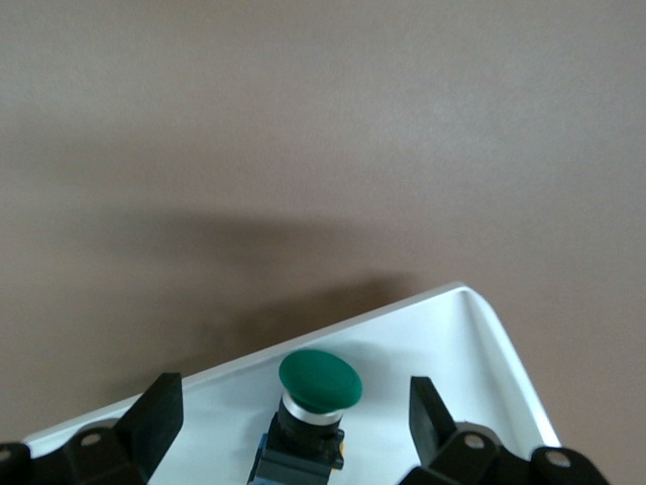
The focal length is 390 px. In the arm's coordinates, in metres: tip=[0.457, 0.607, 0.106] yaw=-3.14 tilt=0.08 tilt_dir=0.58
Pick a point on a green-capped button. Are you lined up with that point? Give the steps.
Green-capped button: at (320, 382)
Spot straight below the gripper: (304, 363)
Error right in the picture ≈ 0.008 m
Error up in the picture ≈ -0.007 m
Picture right, in the arm's axes = (cos(yaw), sin(yaw)) = (cos(-3.14), sin(-3.14)) = (-1.000, -0.002)
Picture up, in the arm's axes = (-sin(yaw), cos(yaw)) = (0.002, -1.000)
Move = error right * picture right + error up * picture up = 0.008 * (-1.000, -0.002) + (-0.007) * (0.002, -1.000) = (-0.008, 0.007) m
New position = tip + move = (0.457, 0.607) + (-0.008, 0.007) = (0.449, 0.614) m
Length of the move = sqrt((-0.008)^2 + 0.007^2) = 0.011 m
Lined up (within 0.02 m)? 0.011 < 0.02, so yes
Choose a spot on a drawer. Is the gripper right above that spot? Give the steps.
Drawer: at (473, 349)
Spot straight below the gripper: (304, 363)
Error right in the picture ≈ 0.083 m
Error up in the picture ≈ 0.002 m
Picture right, in the arm's axes = (cos(yaw), sin(yaw)) = (cos(-3.14), sin(-3.14)) = (-1.000, -0.002)
Picture up, in the arm's axes = (-sin(yaw), cos(yaw)) = (0.002, -1.000)
Move = error right * picture right + error up * picture up = 0.083 * (-1.000, -0.002) + 0.002 * (0.002, -1.000) = (-0.083, -0.002) m
New position = tip + move = (0.457, 0.607) + (-0.083, -0.002) = (0.374, 0.605) m
Length of the move = sqrt((-0.083)^2 + (-0.002)^2) = 0.083 m
Lined up (within 0.02 m)? 0.083 >= 0.02, so no
